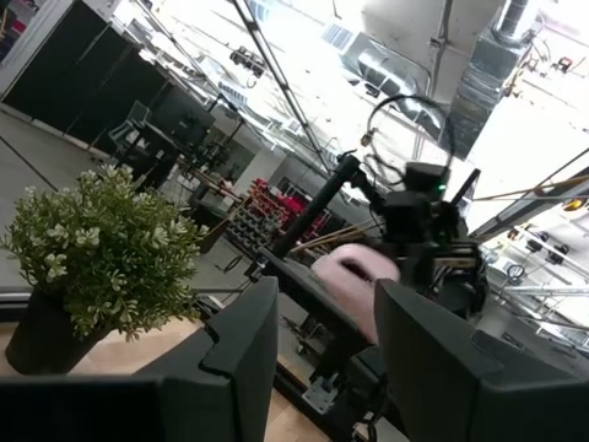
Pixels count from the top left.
Input: Estimate how far from the lens pixel column 265, row 291 is.
Output: About 0.09 m.
Input: Which is nearest the camera out of pixel column 180, row 119 and pixel column 422, row 120?
Output: Pixel column 422, row 120.
Input: In terms of distance from the camera, by what margin does pixel column 327, row 130 exceed pixel column 232, row 316?
Output: About 4.44 m.
